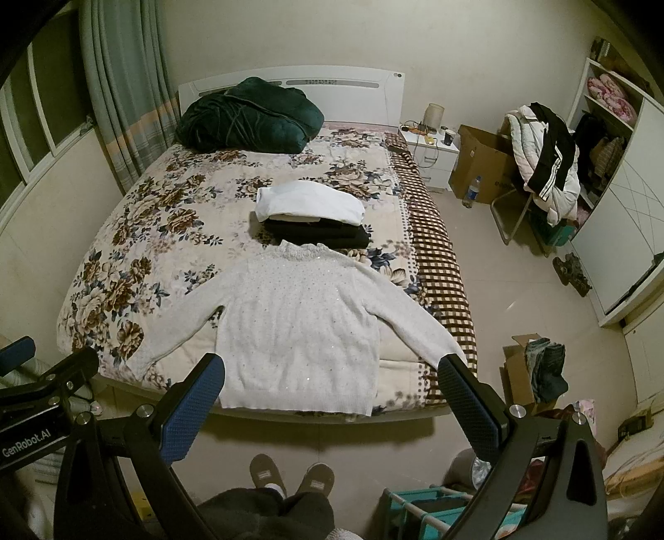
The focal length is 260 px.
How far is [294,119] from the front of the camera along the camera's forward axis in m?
1.34

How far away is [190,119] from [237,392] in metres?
1.76

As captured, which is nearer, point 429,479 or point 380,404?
point 380,404

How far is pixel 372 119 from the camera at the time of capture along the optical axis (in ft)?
5.61

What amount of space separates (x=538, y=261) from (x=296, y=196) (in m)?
2.02

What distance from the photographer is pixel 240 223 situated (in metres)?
0.96

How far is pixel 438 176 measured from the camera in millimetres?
1833

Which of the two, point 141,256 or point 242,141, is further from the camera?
point 242,141

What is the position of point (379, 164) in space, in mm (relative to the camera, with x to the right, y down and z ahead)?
(270, -640, 1294)

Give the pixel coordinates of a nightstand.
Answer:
(428, 150)

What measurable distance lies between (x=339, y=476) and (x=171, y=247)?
3.788ft

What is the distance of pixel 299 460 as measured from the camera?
0.86 meters

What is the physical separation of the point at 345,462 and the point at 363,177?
4.289 ft

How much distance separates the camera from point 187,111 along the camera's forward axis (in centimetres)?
141.5

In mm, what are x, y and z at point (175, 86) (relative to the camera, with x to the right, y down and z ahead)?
(-1330, -1672, 1407)

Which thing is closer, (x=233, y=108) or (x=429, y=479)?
(x=429, y=479)

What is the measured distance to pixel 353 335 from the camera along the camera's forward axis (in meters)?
0.70

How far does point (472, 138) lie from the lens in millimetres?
1586
